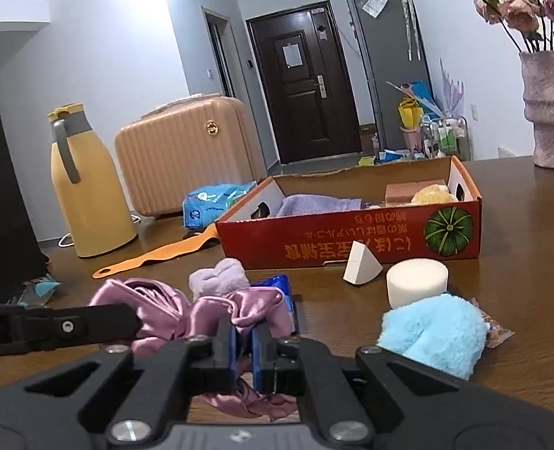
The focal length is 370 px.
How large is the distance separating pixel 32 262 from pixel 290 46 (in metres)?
4.782

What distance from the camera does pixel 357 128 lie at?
478.8 cm

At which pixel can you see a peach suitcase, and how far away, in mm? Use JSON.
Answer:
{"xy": [186, 154], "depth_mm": 776}

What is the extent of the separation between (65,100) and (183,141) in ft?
10.408

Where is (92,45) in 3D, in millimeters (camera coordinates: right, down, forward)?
(-1662, -1693, 2835)

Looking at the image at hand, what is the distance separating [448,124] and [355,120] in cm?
288.1

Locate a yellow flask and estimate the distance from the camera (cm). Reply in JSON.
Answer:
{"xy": [89, 194], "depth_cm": 65.0}

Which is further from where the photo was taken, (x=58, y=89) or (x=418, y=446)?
(x=58, y=89)

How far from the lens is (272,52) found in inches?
183.81

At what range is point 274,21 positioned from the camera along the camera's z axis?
177.06 inches

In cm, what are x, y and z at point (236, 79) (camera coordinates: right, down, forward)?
(-45.5, -172.6, 414.2)

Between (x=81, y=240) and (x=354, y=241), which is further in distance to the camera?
(x=81, y=240)

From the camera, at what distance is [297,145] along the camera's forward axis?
16.620 feet

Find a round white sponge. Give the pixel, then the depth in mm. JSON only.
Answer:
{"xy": [417, 281], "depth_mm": 316}

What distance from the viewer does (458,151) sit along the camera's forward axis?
2034mm

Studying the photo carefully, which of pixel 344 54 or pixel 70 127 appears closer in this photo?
pixel 70 127

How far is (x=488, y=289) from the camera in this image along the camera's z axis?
0.324 m

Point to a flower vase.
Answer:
[552, 114]

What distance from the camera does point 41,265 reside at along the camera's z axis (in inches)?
22.27

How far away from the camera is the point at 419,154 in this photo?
103.40 inches

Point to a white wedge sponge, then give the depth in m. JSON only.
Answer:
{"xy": [360, 266], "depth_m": 0.386}

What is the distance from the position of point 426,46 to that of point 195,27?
210.2 cm
